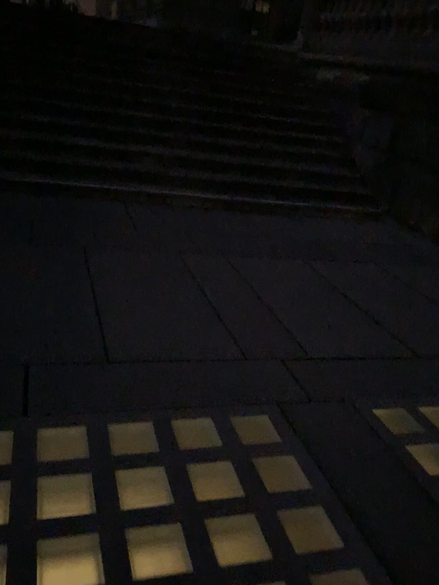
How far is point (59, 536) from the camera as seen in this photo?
5.40ft

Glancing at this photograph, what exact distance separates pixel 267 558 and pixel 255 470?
392mm

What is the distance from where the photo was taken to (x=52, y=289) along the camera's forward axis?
321cm

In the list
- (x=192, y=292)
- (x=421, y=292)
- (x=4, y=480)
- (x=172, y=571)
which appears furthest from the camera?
(x=421, y=292)

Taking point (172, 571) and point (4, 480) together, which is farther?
point (4, 480)

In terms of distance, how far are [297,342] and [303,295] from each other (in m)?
0.75

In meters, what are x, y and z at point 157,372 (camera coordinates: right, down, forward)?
(-0.30, 0.39, 2.58)

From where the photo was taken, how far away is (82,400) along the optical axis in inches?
90.1

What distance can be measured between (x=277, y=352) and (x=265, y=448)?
2.80 feet

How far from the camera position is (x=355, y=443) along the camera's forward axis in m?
2.32

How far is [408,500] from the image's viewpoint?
2051 millimetres

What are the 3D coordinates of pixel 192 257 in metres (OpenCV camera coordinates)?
(-0.21, -0.28, 4.17)

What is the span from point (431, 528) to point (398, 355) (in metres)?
1.39

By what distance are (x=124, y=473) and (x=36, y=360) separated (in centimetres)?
83

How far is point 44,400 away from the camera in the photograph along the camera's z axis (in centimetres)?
225

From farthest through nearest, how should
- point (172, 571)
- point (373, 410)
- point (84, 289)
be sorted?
point (84, 289) → point (373, 410) → point (172, 571)

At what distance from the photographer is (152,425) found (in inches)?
87.5

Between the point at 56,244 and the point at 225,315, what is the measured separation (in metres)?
1.47

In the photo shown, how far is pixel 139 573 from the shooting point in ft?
5.18

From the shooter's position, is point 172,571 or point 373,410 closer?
point 172,571

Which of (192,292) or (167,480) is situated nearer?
(167,480)

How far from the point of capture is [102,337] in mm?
2791

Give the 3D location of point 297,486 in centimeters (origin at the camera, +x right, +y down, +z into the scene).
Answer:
(30, 74, 202)
